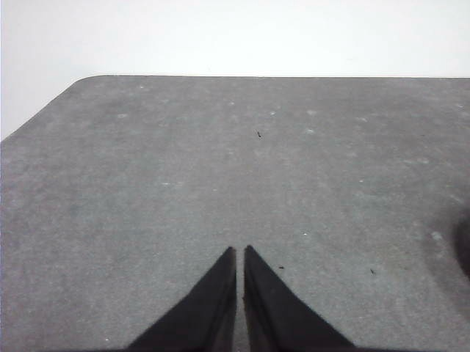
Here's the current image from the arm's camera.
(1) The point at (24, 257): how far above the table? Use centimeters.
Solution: It's 0.0 cm up.
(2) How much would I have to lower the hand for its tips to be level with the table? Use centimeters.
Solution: I'd estimate 11.6 cm.
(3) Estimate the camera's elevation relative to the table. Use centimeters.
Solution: It's 20.8 cm up.
